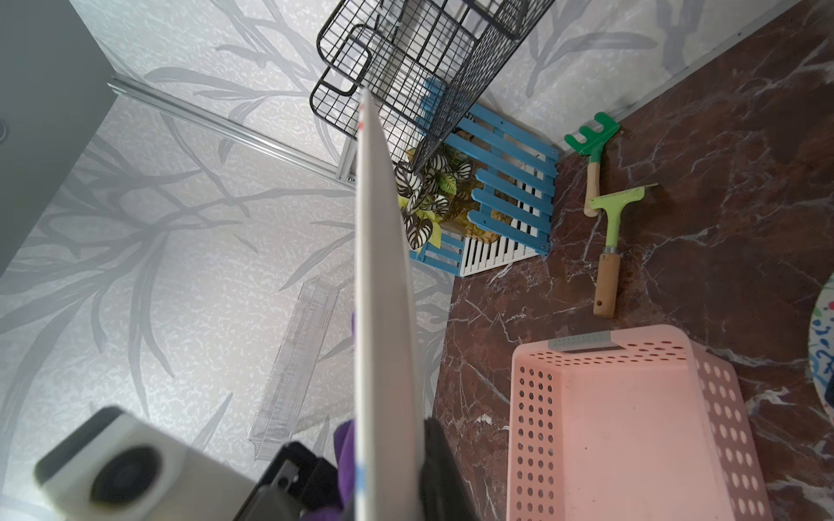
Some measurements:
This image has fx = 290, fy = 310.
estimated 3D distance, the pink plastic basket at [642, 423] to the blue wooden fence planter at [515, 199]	0.418 m
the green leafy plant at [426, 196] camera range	0.490 m
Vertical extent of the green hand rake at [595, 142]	0.026 m
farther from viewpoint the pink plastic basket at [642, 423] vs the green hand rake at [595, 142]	The green hand rake
